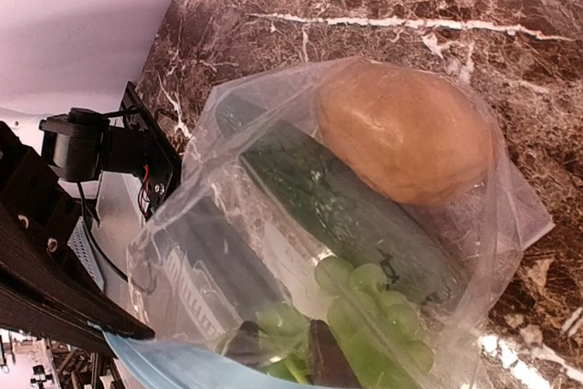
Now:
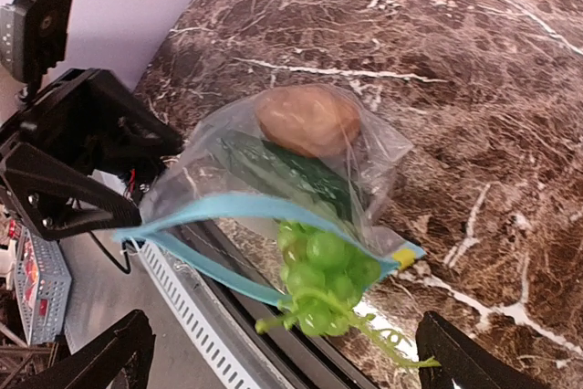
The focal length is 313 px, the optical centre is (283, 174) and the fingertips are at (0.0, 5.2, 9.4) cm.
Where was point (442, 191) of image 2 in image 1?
[572, 223]
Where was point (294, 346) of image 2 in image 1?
out of view
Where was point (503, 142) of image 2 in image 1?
out of view
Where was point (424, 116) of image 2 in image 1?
[545, 96]
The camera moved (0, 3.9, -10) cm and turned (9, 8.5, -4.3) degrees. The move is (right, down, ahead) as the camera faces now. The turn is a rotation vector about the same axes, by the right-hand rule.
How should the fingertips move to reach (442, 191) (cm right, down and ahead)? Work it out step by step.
Same point in image 1: (572, 223)
Lens distortion: too large to triangulate
Depth by eye ≈ 22.1 cm
Right of the camera ≈ 12.3 cm
Down from the camera ≈ 1.3 cm
From the fingertips = (right, down, depth) − fingertips = (12.3, 1.3, 22.1) − (0.0, 5.2, 9.4) = (12.3, -3.9, 12.7) cm
Would the fingertips close on that exact spot? no
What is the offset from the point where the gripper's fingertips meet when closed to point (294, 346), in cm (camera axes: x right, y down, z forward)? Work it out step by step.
Same point in image 1: out of view, so can't triangulate
Depth by eye ≈ 25.2 cm
Right of the camera ≈ 1.0 cm
Down from the camera ≈ 15.4 cm
From the fingertips = (right, down, depth) − fingertips = (1.0, 15.4, 25.2) − (0.0, 5.2, 9.4) = (1.0, 10.2, 15.8) cm
Would the fingertips close on that exact spot? no
